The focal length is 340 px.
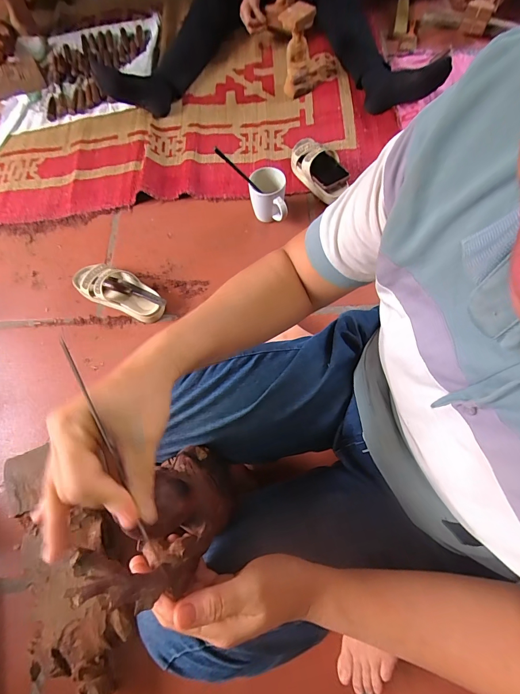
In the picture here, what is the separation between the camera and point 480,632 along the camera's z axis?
0.249 meters

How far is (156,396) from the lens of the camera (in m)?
0.249

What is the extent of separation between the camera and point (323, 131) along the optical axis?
0.933m

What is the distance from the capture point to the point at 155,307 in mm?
744

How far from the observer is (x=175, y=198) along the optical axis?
2.957ft

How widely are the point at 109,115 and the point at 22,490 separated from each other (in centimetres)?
105.8

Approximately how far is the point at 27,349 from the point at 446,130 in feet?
2.798

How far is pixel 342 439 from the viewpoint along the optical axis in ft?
1.444

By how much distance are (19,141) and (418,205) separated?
48.77 inches

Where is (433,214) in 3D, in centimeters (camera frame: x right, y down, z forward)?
(11.8, -9.0, 22.8)

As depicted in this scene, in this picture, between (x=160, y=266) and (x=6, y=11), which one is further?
(x=6, y=11)

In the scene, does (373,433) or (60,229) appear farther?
(60,229)

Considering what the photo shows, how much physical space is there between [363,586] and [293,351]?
25.2cm

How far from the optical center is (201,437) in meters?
0.367

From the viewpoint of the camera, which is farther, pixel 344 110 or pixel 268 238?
pixel 344 110

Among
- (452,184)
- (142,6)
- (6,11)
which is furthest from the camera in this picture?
(142,6)

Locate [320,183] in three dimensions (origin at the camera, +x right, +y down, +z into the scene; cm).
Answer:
(14.7, -39.5, 81.4)

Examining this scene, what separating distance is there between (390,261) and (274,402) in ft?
0.667

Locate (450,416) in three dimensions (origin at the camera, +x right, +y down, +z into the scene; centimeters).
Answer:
(14.5, 5.3, 25.5)

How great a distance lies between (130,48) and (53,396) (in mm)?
1110

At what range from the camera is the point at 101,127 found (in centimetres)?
101.4

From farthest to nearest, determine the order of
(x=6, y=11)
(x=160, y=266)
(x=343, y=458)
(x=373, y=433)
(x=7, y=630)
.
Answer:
(x=6, y=11) → (x=160, y=266) → (x=7, y=630) → (x=343, y=458) → (x=373, y=433)

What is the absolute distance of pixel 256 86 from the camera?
1.038 meters
